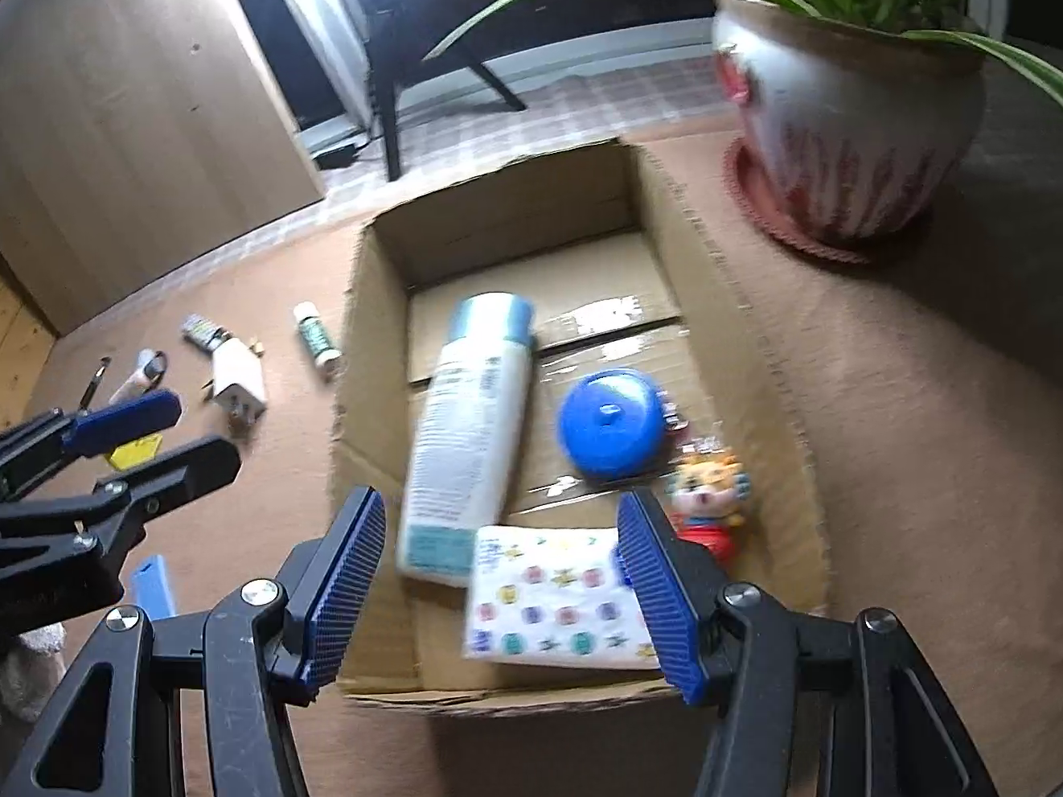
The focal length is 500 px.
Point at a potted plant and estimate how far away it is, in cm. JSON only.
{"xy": [847, 55], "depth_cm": 13.5}
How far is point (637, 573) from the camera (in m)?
0.099
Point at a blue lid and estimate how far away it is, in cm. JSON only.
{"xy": [610, 418], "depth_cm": 21.2}
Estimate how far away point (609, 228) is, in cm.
29.8
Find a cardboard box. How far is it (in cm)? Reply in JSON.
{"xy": [588, 232], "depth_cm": 29.9}
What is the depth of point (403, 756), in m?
0.171
